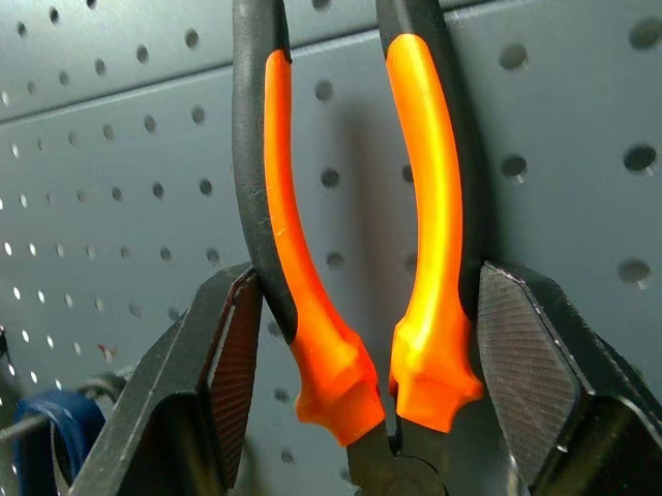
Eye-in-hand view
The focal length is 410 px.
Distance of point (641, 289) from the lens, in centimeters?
About 10cm
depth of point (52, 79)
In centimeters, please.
About 17cm
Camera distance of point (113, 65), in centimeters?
About 15cm
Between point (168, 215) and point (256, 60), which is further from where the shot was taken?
Point (168, 215)
